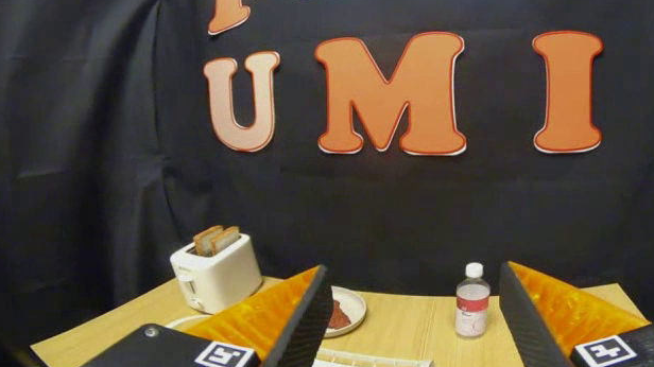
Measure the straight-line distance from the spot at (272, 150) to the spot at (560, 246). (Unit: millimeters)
That's roughly 723 millimeters.
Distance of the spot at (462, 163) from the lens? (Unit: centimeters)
67.5 centimeters.
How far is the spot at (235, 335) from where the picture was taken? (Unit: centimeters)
Its depth is about 10.0 centimeters.
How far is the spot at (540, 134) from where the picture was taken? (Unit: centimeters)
59.2 centimeters, roughly.
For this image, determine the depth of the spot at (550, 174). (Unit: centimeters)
The camera is 60.2 centimeters from the spot at (550, 174).
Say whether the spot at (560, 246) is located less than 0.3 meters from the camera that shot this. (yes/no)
no
